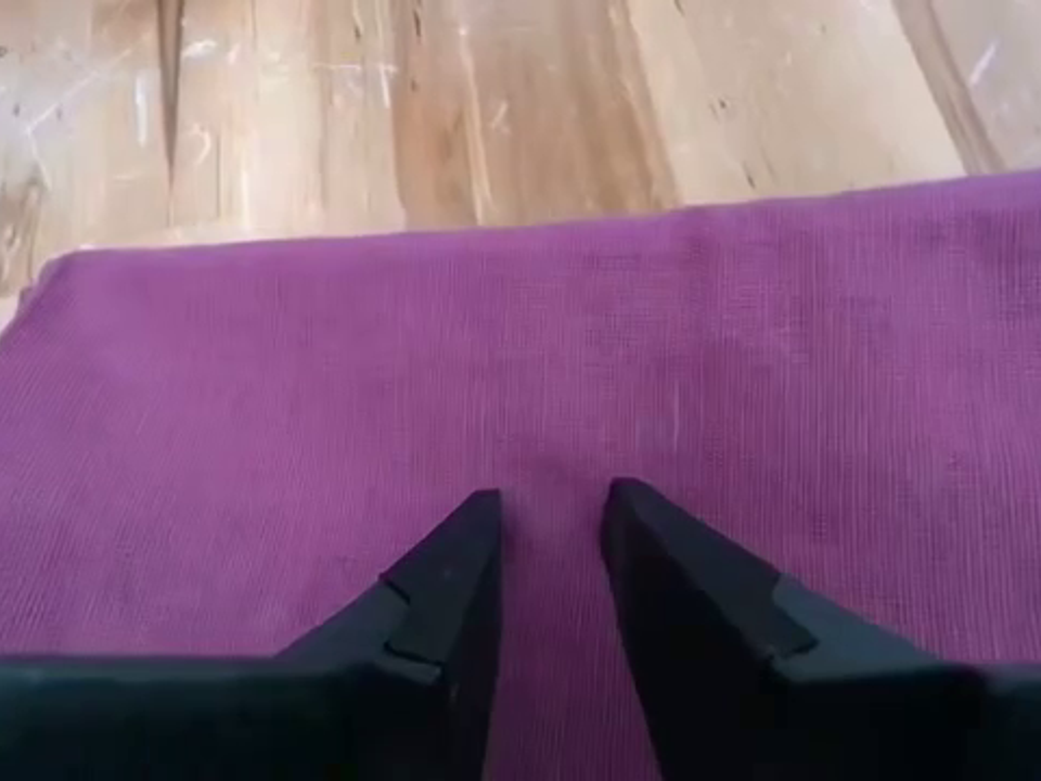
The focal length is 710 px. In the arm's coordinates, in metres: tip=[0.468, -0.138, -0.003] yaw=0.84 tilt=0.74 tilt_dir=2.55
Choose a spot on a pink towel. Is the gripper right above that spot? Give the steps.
Pink towel: at (879, 367)
Where the gripper would land: (567, 520)
Error right in the image ≈ 0.050 m
Error up in the image ≈ 0.022 m
Image right, in the arm's axes = (cos(yaw), sin(yaw)) = (cos(0.84), sin(0.84)) = (0.667, 0.745)
Image up, in the arm's axes = (-sin(yaw), cos(yaw)) = (-0.745, 0.667)
Move = error right * image right + error up * image up = 0.050 * (0.667, 0.745) + 0.022 * (-0.745, 0.667) = (0.017, 0.052) m
Target = tip + move = (0.468, -0.138) + (0.017, 0.052) = (0.485, -0.086) m
Length of the move = sqrt(0.017^2 + 0.052^2) = 0.055 m
Lined up (within 0.02 m)? 0.055 >= 0.02, so no
